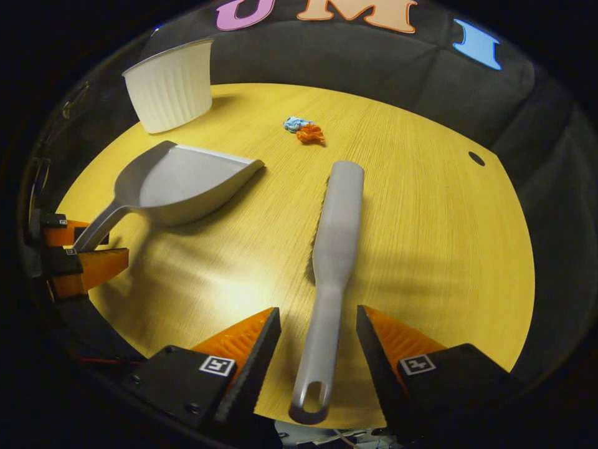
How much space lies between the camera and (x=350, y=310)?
16.5cm

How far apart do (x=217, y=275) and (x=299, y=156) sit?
20.1 centimetres

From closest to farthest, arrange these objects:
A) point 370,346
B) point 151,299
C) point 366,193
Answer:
point 370,346
point 151,299
point 366,193

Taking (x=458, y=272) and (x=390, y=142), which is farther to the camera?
(x=390, y=142)

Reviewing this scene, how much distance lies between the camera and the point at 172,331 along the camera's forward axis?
148 mm

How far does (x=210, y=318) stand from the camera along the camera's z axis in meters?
0.16

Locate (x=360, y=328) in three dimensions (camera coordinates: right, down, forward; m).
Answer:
(0.042, 0.080, 0.120)

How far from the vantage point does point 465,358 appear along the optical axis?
0.160 ft

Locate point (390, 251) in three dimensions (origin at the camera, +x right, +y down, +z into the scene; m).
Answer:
(0.096, 0.030, 0.199)

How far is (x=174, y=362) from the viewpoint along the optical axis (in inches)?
2.29

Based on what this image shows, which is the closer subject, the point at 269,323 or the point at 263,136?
the point at 269,323

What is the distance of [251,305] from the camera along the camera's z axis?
16.7 cm

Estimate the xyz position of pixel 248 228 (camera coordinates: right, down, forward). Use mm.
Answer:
(-52, 4, 209)

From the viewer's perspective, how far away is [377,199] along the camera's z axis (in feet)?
0.77

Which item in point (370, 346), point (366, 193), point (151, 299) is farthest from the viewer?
point (366, 193)

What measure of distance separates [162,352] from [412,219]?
0.27 meters

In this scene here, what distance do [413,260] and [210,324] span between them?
21.9cm

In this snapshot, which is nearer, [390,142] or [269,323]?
[269,323]

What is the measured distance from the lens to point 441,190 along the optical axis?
10.12 inches

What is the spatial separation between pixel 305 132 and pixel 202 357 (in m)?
0.32

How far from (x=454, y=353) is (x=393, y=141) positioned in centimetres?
36.0

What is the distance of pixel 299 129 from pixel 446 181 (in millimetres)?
259

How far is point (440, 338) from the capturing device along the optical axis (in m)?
0.14
